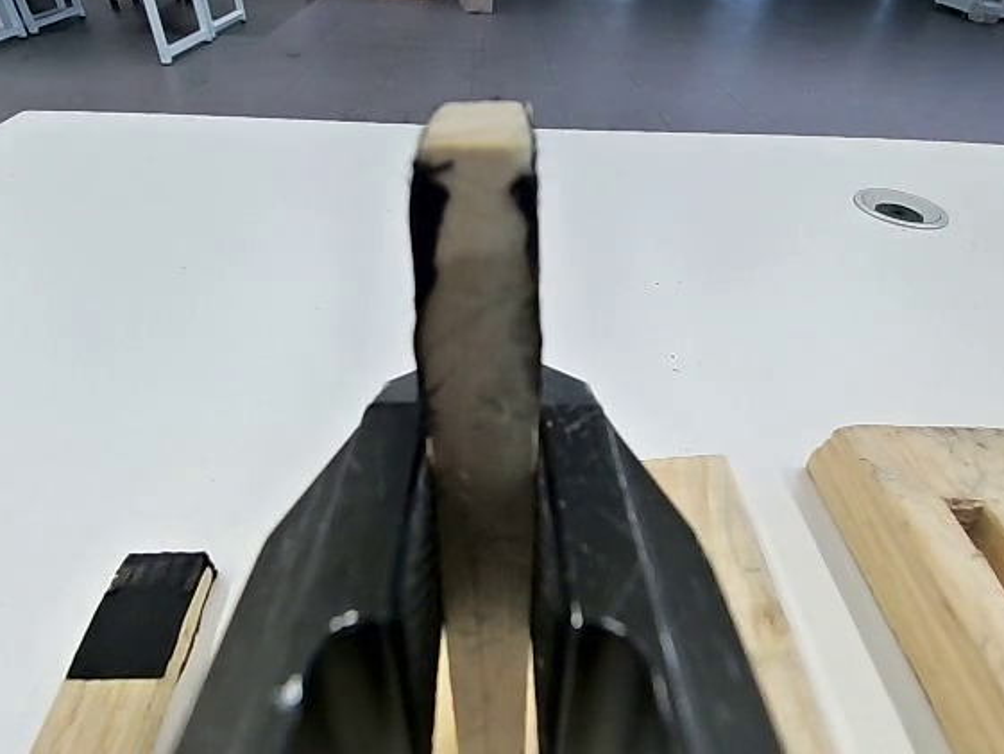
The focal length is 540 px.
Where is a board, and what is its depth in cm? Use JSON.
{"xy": [952, 516], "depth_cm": 16.9}
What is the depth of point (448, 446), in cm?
6.4
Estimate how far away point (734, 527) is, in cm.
17.0
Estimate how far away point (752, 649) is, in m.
0.14
